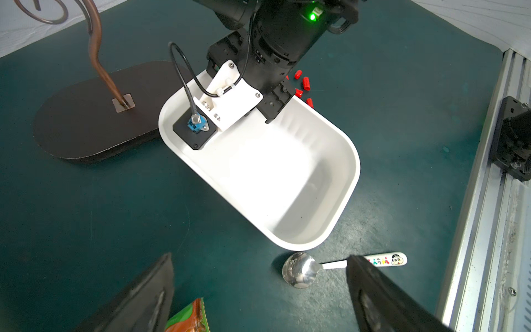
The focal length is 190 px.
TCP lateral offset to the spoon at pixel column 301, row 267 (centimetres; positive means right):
4.7
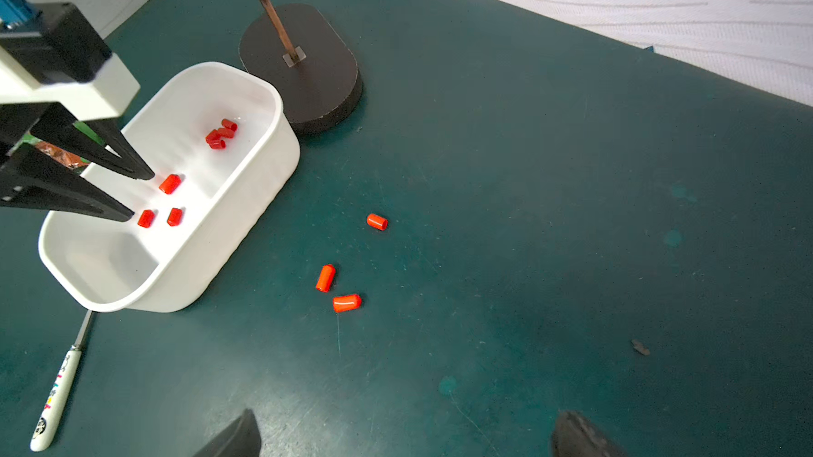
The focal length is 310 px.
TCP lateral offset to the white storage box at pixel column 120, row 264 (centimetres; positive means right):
-30.8
